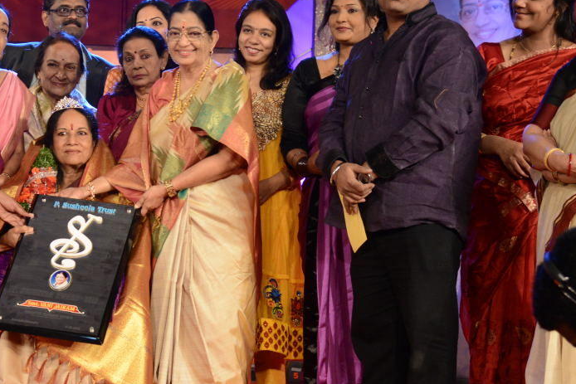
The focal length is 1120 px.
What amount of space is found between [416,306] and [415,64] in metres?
0.86

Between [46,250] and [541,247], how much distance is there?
171 cm

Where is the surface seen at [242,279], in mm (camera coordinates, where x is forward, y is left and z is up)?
(4340, 176, -336)

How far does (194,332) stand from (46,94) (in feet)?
4.63

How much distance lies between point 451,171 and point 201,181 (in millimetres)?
942

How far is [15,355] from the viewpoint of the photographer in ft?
13.0

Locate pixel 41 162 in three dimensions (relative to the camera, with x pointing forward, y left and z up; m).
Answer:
(4.42, 0.99, 0.12)

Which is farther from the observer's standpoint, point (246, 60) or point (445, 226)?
point (246, 60)

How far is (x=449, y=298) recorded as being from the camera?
13.1 feet

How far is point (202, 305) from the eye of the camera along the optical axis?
13.9 ft

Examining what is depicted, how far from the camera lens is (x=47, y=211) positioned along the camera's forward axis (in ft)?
13.5

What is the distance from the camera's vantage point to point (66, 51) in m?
4.87

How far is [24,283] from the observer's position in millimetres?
3946

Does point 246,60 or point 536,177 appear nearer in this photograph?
point 536,177

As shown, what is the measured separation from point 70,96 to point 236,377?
1.32 metres

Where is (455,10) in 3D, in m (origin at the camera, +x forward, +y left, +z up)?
(8.57, -1.23, 1.36)

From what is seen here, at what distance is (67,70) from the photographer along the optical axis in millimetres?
4862

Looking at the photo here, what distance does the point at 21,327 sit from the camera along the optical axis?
151 inches

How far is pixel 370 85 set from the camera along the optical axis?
13.7 feet

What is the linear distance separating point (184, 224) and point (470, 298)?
1.13 m
